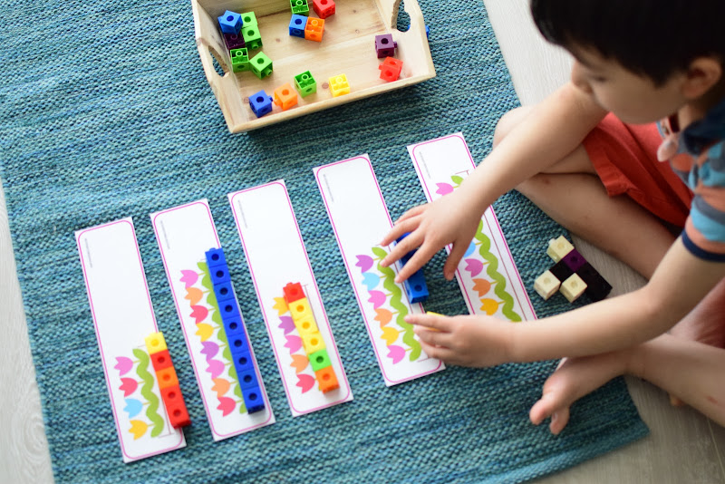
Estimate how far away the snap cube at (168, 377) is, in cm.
92.4
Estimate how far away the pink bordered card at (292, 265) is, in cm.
98.2
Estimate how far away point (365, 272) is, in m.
1.005
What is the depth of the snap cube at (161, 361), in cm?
93.2
